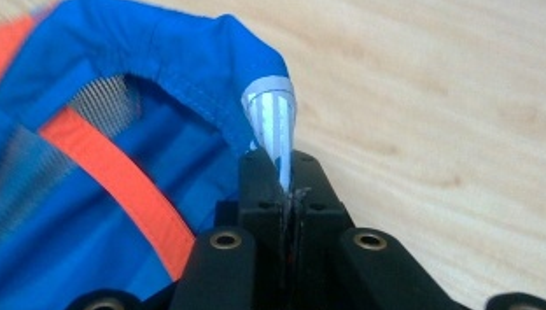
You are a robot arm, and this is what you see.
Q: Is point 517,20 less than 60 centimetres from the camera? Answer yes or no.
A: yes
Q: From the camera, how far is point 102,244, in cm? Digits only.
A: 14
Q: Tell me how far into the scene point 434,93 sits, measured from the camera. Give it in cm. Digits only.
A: 23
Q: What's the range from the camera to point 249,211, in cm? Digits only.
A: 8
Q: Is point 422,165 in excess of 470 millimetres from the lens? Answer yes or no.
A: no
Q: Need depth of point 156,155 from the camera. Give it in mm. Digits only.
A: 167
